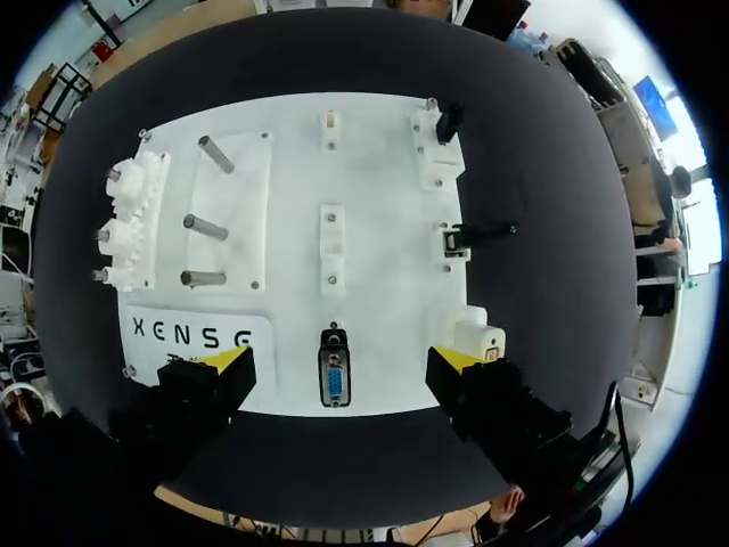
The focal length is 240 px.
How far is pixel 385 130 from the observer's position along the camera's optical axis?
0.16 m

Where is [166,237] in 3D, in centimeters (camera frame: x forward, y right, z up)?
(14.8, -14.5, 2.3)

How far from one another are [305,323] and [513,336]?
6.80 inches

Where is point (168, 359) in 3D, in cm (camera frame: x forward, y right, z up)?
(14.1, -14.6, -7.5)

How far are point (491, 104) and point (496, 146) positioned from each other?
63mm

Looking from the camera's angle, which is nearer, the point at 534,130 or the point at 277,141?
the point at 277,141

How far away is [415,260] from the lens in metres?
0.16

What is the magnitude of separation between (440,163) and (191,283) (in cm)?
16.6

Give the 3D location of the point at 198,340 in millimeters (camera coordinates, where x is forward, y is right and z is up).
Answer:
(144, -111, -54)

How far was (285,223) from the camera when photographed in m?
0.15

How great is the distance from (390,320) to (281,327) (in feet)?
0.23

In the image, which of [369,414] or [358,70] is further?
[358,70]

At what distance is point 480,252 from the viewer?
0.562ft

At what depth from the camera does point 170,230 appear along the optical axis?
14.9 cm

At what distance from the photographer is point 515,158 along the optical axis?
0.18 m

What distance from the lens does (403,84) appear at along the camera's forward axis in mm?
178

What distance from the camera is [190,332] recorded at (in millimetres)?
144

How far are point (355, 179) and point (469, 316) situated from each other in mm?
116

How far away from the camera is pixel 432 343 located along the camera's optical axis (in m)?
0.15

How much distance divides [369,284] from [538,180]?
0.21 metres
